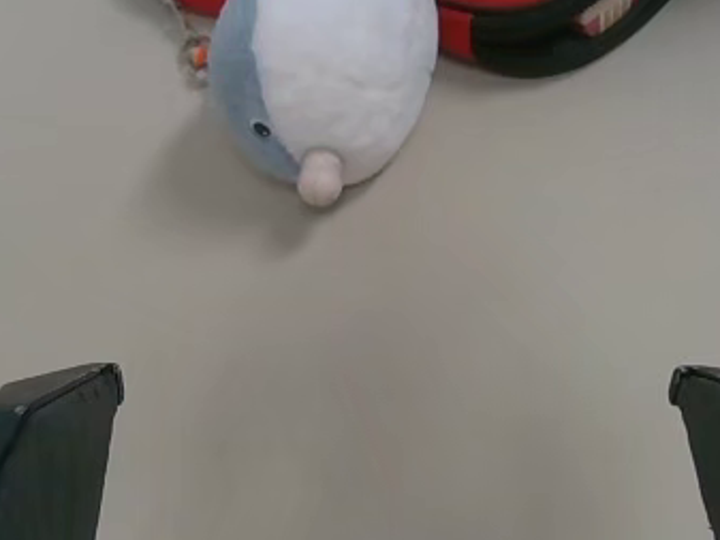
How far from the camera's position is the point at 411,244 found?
252 mm

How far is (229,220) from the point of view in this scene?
27.4 centimetres

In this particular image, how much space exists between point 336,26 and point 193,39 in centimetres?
12.3

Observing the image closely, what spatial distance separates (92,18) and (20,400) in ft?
1.092

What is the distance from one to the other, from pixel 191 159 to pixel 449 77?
93 millimetres

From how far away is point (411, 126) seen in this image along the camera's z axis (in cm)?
26.9

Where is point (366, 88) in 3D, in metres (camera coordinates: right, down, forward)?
(0.002, -0.051, 0.244)

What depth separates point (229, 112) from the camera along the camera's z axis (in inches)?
9.71

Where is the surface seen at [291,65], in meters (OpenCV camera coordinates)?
(-0.019, -0.056, 0.234)

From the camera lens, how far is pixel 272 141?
0.801 ft

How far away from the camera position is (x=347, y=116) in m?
0.245

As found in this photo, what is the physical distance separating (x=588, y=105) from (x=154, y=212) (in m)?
0.145

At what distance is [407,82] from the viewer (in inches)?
10.13

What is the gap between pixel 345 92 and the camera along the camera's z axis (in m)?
0.241

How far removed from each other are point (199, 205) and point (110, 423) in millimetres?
187

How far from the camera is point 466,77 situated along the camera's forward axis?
0.962ft

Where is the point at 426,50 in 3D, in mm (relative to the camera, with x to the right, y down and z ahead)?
(20, -67, 262)

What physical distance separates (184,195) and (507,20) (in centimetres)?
11.9
